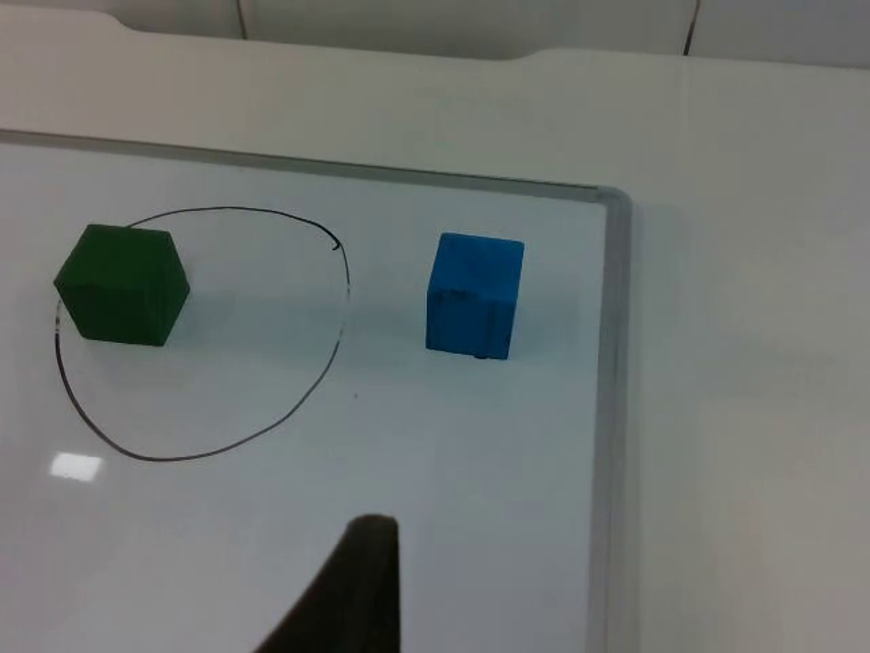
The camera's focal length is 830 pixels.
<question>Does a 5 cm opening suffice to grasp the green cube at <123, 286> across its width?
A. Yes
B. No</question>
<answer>B</answer>
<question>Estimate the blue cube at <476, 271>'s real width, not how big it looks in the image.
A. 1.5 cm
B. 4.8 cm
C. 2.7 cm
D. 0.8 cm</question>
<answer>B</answer>
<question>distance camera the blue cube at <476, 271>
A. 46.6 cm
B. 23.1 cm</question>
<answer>A</answer>
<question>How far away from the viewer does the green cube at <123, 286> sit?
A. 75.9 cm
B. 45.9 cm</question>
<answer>B</answer>
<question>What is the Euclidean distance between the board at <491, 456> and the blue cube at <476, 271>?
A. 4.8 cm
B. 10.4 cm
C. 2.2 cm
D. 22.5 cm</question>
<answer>B</answer>
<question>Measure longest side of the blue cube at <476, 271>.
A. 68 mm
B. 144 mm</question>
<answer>A</answer>
